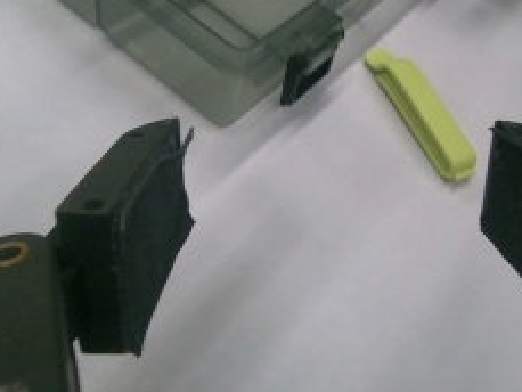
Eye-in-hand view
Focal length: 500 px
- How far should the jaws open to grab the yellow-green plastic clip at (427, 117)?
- Measured across, the yellow-green plastic clip at (427, 117) comes to 15 mm.
